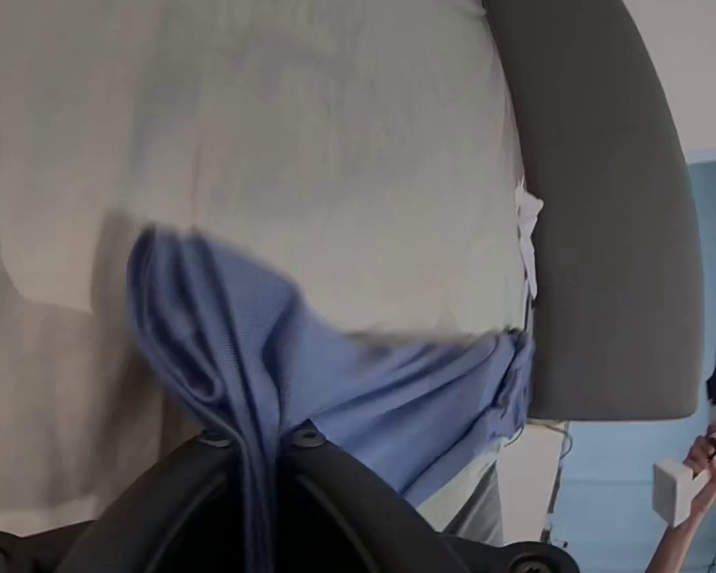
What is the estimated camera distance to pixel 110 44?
95 millimetres

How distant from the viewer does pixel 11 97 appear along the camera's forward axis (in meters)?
0.07

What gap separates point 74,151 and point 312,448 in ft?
0.37

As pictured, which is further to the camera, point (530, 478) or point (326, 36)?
point (530, 478)

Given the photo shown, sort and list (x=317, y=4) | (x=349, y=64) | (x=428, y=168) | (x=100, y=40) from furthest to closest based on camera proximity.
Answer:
(x=428, y=168) → (x=349, y=64) → (x=317, y=4) → (x=100, y=40)

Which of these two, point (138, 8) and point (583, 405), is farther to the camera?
point (583, 405)

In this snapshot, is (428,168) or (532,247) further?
(532,247)

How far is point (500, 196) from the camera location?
608 millimetres

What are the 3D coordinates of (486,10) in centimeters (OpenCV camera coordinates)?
(52.8, -96.0, 109.9)

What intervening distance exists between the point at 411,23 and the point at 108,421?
0.43m

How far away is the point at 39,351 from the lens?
0.08 metres

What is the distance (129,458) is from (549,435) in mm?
1127

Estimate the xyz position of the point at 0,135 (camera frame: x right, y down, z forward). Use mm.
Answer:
(-101, -43, 69)

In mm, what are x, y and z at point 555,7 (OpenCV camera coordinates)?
(736, -885, 957)

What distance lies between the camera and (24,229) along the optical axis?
0.256ft

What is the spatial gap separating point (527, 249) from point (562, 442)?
579mm

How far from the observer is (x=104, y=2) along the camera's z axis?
0.290 feet

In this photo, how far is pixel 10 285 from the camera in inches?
2.97

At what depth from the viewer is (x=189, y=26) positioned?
124 millimetres

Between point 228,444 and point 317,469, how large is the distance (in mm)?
24

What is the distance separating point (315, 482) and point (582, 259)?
1.05 m

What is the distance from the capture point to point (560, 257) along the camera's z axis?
3.148 ft

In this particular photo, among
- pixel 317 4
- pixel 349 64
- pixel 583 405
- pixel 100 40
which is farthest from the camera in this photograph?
pixel 583 405
